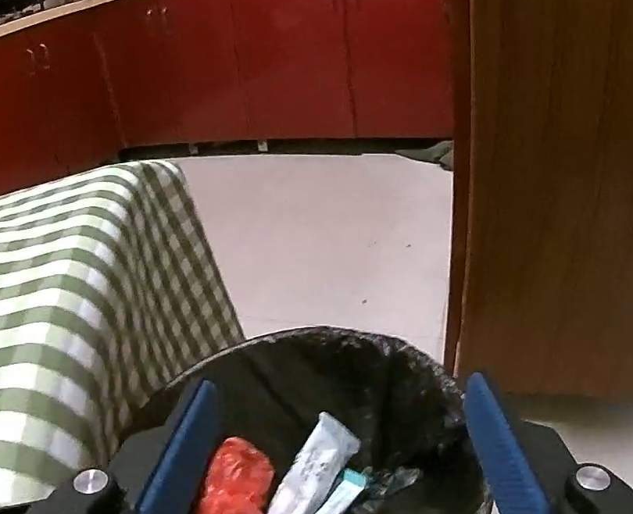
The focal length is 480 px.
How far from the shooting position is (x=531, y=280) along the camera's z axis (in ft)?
1.961

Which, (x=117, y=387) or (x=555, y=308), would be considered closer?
(x=117, y=387)

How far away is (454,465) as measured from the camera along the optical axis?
25.9cm

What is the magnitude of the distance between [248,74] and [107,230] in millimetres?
1540

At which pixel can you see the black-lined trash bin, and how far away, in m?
[411,365], 0.304 m

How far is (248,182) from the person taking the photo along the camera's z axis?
1.674 m

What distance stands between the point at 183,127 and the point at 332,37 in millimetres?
742

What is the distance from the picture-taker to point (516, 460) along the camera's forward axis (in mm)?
80

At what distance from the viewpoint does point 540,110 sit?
1.535ft

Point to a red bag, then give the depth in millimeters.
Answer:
[235, 508], 276 millimeters

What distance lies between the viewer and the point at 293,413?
1.115 ft

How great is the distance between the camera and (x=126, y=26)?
1665 millimetres

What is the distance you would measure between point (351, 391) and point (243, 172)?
4.968 feet

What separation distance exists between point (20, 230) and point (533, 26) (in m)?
0.500

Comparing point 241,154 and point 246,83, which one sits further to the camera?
point 241,154

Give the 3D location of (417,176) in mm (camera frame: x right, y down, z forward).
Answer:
(334, -269, 1555)

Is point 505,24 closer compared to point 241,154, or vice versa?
point 505,24

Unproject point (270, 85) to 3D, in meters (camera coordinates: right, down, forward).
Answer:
(-0.176, -0.634, 1.694)

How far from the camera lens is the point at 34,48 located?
1.418 m
